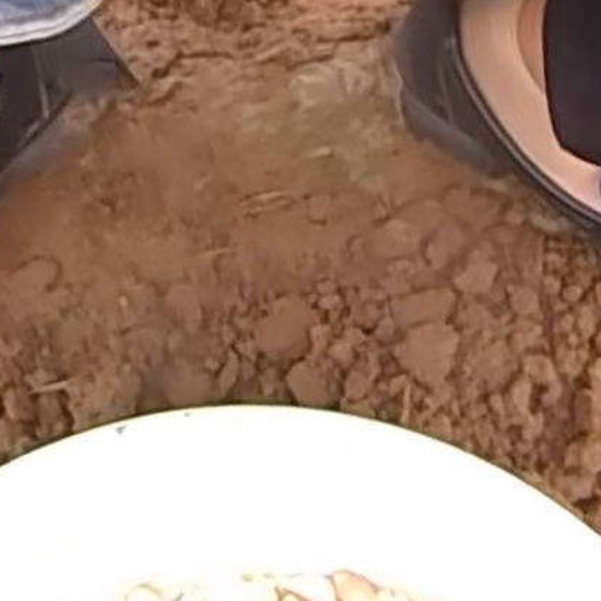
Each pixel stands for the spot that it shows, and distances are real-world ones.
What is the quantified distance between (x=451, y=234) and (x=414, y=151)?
0.171 feet

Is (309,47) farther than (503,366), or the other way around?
(309,47)

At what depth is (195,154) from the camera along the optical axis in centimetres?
59.6

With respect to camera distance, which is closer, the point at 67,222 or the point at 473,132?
the point at 473,132

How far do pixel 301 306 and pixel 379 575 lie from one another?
16.3 cm

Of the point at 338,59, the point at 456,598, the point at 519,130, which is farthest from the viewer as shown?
the point at 338,59

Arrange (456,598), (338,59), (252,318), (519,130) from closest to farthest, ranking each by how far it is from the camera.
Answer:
(456,598)
(519,130)
(252,318)
(338,59)

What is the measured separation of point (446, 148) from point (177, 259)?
0.495 ft

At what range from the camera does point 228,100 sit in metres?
0.62

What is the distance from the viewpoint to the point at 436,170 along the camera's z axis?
0.58 m

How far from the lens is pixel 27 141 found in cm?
56.3

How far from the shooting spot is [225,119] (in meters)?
0.61

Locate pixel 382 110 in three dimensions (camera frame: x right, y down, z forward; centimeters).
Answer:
(4.5, -10.3, 59.6)

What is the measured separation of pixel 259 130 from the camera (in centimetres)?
60.4

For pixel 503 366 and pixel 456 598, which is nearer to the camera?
pixel 456 598

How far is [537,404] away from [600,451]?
3.8 cm

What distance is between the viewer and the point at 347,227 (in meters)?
0.57

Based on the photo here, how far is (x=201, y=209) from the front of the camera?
0.58m

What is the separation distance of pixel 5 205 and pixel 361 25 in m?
0.23

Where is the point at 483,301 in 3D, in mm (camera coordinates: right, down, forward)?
(93, 1, 551)

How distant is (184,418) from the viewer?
38.0 cm

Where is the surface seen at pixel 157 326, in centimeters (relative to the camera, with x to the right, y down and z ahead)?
(-7.3, 1.4, 56.7)
